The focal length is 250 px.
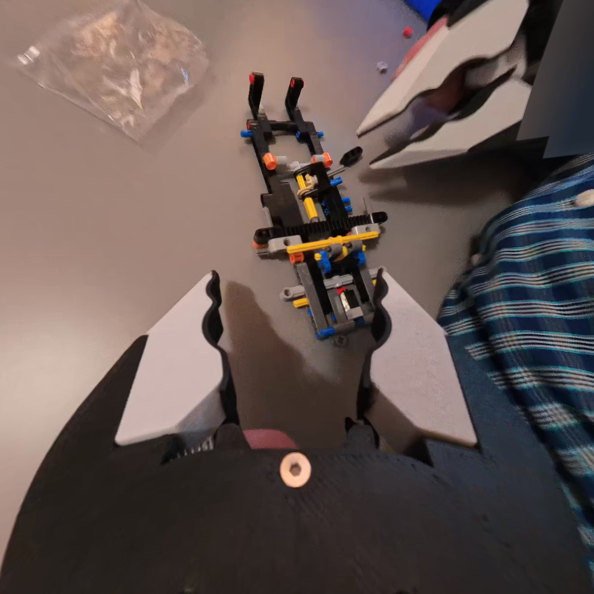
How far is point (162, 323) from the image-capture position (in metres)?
0.093

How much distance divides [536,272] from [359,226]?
11.6 centimetres

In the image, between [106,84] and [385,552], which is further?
[106,84]

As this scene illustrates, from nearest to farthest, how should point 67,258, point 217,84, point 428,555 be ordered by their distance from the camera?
point 428,555 < point 67,258 < point 217,84

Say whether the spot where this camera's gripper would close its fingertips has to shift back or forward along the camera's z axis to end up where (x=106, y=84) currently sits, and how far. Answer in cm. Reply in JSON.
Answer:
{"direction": "forward", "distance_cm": 2.2}

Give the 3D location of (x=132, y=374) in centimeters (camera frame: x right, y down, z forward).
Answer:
(-4.8, 2.3, 7.3)

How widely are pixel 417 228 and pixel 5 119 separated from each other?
0.984 ft

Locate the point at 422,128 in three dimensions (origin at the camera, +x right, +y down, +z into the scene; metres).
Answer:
(0.131, -0.176, 0.261)

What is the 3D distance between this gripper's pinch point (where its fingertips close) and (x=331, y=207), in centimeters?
7.1

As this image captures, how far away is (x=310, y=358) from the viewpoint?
0.171 metres

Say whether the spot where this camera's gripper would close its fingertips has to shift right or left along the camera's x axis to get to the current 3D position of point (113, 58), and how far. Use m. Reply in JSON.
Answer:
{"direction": "left", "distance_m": 0.133}

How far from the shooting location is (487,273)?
18.4 cm

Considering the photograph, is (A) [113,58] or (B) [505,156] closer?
(A) [113,58]

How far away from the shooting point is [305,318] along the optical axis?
177mm

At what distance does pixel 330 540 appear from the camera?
0.134 ft

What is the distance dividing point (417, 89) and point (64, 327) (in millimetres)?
246

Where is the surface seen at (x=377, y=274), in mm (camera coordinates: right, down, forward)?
(41, -11, 126)

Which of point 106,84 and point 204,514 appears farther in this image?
point 106,84

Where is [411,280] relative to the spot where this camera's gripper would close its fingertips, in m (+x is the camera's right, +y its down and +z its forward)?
(0.097, 0.001, 0.060)

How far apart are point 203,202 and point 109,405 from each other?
147mm

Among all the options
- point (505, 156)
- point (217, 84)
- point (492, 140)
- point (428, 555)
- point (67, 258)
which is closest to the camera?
point (428, 555)

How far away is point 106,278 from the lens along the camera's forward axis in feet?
0.485

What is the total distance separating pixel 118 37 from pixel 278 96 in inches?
4.83

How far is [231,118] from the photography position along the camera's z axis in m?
0.199

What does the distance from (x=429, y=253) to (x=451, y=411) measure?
191 millimetres

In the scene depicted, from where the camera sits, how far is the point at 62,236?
0.146m

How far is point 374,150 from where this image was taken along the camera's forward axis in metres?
0.236
